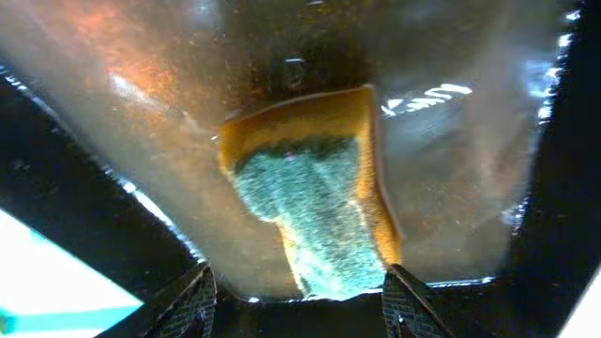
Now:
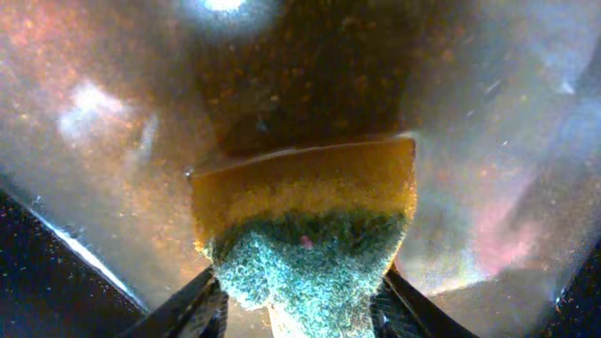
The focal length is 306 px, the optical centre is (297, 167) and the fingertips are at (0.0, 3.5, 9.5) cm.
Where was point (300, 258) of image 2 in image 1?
[288, 169]
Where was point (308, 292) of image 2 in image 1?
[297, 197]
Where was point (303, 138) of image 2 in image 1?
[293, 94]
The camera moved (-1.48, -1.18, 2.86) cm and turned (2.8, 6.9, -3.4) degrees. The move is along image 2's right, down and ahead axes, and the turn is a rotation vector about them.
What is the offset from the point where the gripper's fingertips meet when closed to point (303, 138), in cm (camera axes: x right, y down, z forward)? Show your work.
In image 1: (293, 94)
Lens distortion: small
With the camera's turn undone = (293, 94) rotated by (-2.8, -6.9, 3.4) degrees = (260, 108)
Parallax in x = 260 - 303 = -43 px
Pixels from centre = 260 - 297 = -37 px
Depth = (focal length * move right - pixels from centre * move ahead) / parallax = (306 * (-1.48) - (-37) * 2.86) / (-43) = (-452.88 - (-105.82)) / (-43) = -347.06 / (-43) = 8.1 cm
Right of the camera = (x - centre x) * depth / focal length = (303 - 297) * 8.1 / 306 = 0.2 cm
Down from the camera = (y - centre y) * depth / focal length = (138 - 167) * 8.1 / 306 = -0.8 cm
Offset = (right, down, depth) - fingertips = (0.2, -0.8, 8.1) - (0.0, 3.5, 9.5) = (0.2, -4.3, -1.4) cm
Between the fingers? no
